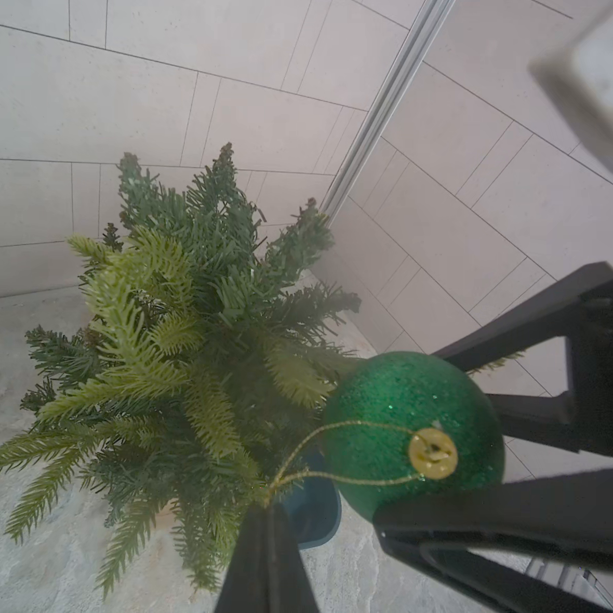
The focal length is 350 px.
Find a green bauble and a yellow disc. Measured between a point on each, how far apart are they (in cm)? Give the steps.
Green bauble: pixel (410, 390), depth ~ 11.2 cm
Yellow disc: pixel (431, 447), depth ~ 9.8 cm
Difference across the image ~ 1.2 cm
Depth difference = 11.2 - 9.8 = 1.4 cm
Straight-line distance = sqrt(difference across the image**2 + depth difference**2) = sqrt(1.2**2 + 1.4**2) = 1.8 cm
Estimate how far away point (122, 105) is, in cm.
44.5
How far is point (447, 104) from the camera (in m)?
0.617
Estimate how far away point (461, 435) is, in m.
0.105
